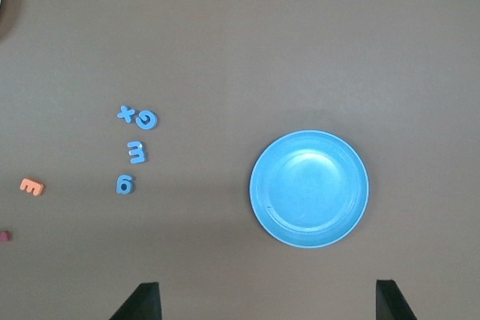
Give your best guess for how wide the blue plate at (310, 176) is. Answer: 20 cm.
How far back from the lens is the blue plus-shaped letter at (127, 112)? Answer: 61 cm.
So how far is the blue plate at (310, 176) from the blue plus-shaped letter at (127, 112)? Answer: 33 cm.
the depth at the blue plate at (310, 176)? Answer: 63 cm.
